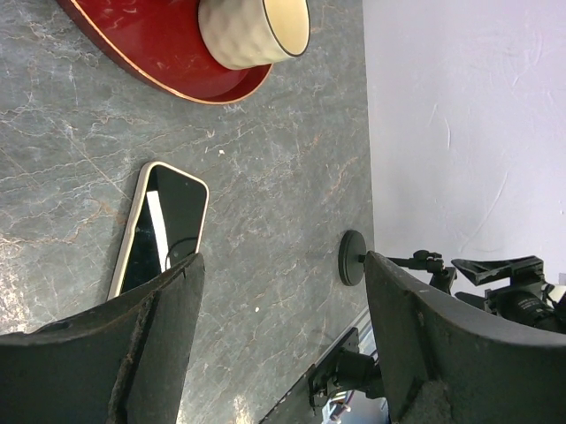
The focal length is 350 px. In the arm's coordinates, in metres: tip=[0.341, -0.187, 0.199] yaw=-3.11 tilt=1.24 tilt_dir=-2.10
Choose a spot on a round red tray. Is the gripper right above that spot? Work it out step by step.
Round red tray: at (152, 37)
Where the gripper would land: (72, 247)
Gap right in the picture ≈ 0.056 m
Gap up in the picture ≈ 0.183 m
Picture right, in the arm's axes = (cos(yaw), sin(yaw)) = (cos(-3.11), sin(-3.11)) = (-1.000, -0.032)
Picture up, in the arm's axes = (-sin(yaw), cos(yaw)) = (0.032, -1.000)
Move = gap right × picture right + gap up × picture up = 0.056 × (-1.000, -0.032) + 0.183 × (0.032, -1.000) = (-0.050, -0.185) m
Goal = tip + move = (0.341, -0.187) + (-0.050, -0.185) = (0.291, -0.372) m
Distance to move = √((-0.050)² + (-0.185)²) = 0.192 m
Lined up (within 0.02 m)? 0.192 ≥ 0.02, so no
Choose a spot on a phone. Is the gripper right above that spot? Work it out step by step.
Phone: at (165, 221)
Where the gripper would land: (72, 247)
Gap right in the picture ≈ 0.075 m
Gap up in the picture ≈ 0.021 m
Picture right, in the arm's axes = (cos(yaw), sin(yaw)) = (cos(-3.11), sin(-3.11)) = (-1.000, -0.032)
Picture up, in the arm's axes = (-sin(yaw), cos(yaw)) = (0.032, -1.000)
Move = gap right × picture right + gap up × picture up = 0.075 × (-1.000, -0.032) + 0.021 × (0.032, -1.000) = (-0.074, -0.023) m
Goal = tip + move = (0.341, -0.187) + (-0.074, -0.023) = (0.267, -0.210) m
Distance to move = √((-0.074)² + (-0.023)²) = 0.077 m
Lined up (within 0.02 m)? 0.077 ≥ 0.02, so no
